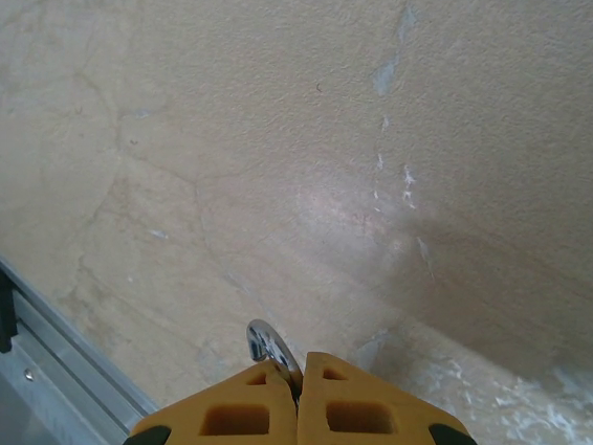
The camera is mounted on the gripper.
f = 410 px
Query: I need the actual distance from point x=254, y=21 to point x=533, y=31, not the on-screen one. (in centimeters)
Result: About 7.0 cm, straight-line.
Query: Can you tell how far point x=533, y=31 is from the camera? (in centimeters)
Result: Point x=533, y=31 sits about 7.8 cm away.
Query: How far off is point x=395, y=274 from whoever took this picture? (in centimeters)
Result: Roughly 10.9 cm.
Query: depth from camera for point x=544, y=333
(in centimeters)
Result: Approximately 9.1 cm.
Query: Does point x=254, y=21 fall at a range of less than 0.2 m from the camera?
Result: yes
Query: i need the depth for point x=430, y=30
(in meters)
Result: Approximately 0.089 m.
